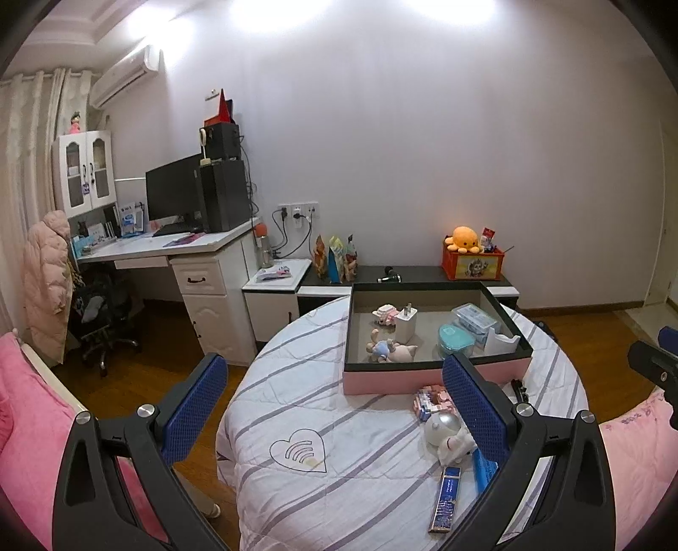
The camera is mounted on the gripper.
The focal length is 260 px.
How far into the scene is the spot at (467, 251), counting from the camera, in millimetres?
1226 mm

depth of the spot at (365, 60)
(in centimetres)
107.3 cm

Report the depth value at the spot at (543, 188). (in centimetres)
118.1 cm

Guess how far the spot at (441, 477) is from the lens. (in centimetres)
19.9 cm

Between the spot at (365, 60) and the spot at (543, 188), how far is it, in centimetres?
132.3 cm

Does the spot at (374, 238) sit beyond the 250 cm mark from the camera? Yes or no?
no

